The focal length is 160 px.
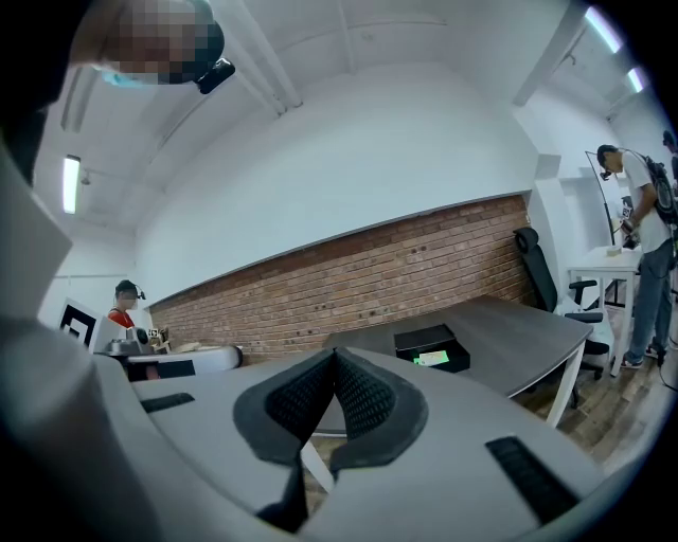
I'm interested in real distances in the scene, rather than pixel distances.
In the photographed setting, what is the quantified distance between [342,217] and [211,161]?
1693mm

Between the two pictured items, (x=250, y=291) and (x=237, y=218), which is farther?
(x=250, y=291)

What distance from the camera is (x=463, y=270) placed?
3.159ft

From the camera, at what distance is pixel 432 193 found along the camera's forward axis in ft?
2.92

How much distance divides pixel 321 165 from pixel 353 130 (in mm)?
387

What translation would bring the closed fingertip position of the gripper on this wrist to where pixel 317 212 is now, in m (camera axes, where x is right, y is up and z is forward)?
(-0.126, 0.429, 0.946)

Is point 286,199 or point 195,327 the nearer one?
point 286,199

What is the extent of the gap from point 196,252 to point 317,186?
138.2 cm

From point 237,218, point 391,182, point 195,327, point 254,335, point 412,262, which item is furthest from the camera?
point 195,327

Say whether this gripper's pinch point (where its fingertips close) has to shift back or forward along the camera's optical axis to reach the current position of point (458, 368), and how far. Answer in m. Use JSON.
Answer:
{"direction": "forward", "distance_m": 0.295}

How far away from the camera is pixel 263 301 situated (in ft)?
4.25

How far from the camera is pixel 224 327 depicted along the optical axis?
4.619 ft

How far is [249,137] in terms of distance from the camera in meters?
1.21

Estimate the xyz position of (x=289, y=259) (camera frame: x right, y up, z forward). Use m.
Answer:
(-0.374, 0.060, 1.244)

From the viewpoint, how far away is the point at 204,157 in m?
1.35

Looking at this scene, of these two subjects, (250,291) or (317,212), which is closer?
(317,212)

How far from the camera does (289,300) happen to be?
124.2 centimetres

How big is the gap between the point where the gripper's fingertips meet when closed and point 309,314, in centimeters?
115.7

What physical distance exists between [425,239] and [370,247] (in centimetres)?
39.4

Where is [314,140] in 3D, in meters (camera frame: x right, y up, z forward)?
(-0.179, 1.005, 1.065)

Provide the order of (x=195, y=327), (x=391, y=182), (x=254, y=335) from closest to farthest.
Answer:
(x=391, y=182), (x=254, y=335), (x=195, y=327)

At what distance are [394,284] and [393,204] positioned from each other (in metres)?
0.53

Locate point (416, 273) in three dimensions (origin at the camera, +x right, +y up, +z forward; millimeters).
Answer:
(553, -43, 1040)

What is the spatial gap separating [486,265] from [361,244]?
951 mm

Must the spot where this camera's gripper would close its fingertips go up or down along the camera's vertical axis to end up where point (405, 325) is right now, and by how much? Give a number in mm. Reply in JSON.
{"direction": "down", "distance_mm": 314}

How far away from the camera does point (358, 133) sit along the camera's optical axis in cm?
99.2

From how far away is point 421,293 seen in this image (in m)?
1.03
